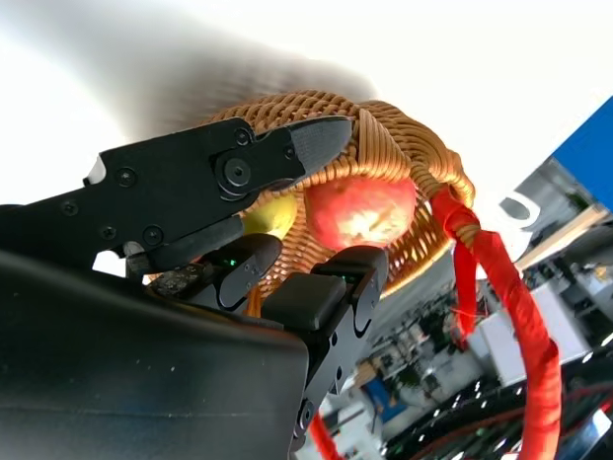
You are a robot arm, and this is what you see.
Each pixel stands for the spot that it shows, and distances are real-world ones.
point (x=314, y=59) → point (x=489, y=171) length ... 17.1 in
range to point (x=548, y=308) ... 54.5 in
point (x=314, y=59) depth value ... 9.1 in
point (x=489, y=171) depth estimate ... 22.6 in
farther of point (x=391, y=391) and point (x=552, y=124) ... point (x=391, y=391)
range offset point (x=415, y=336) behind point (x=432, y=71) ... 187.5 in
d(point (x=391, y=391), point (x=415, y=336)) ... 30.0 in
